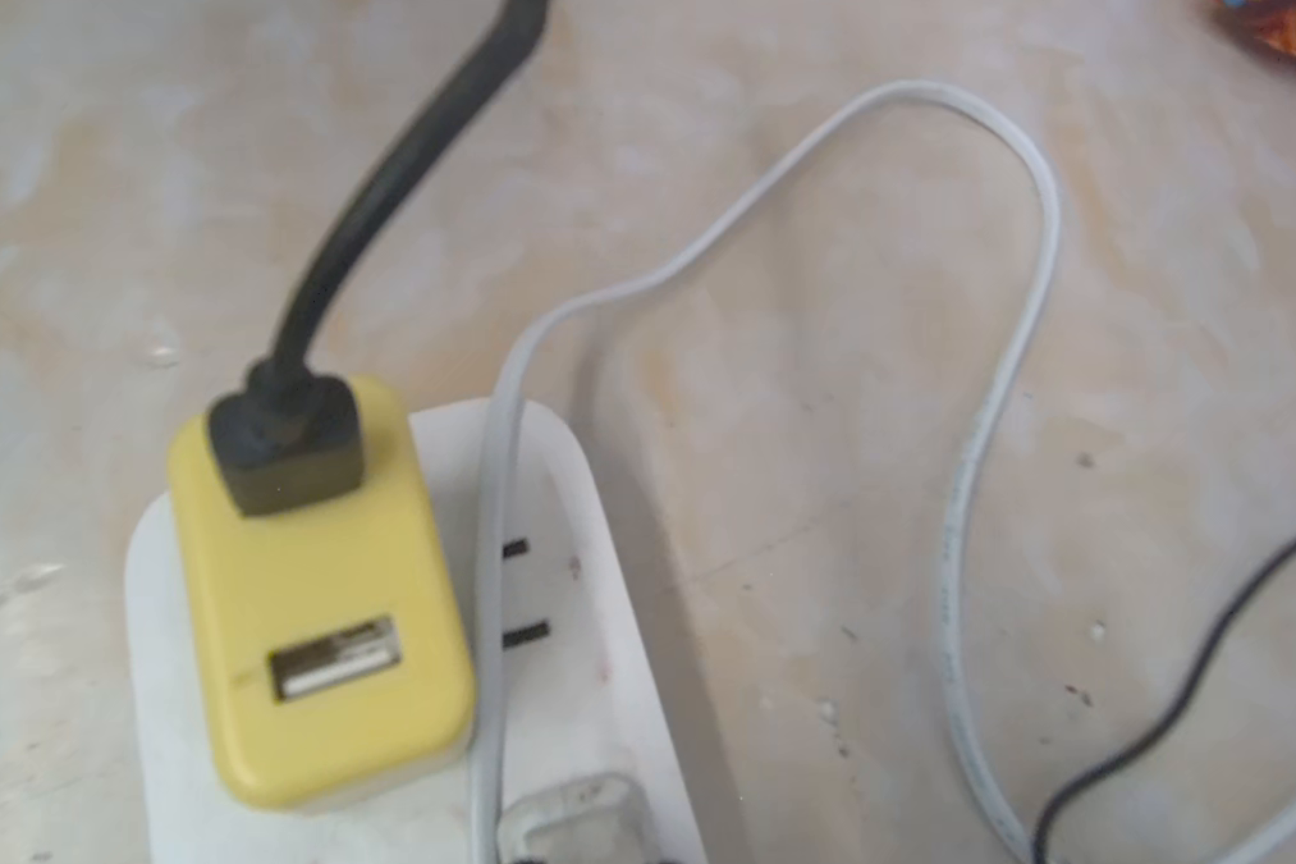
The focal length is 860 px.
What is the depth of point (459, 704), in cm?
9.9
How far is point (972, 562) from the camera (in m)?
0.179
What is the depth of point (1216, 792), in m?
0.170
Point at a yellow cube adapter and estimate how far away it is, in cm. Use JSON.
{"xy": [337, 679], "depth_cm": 9.6}
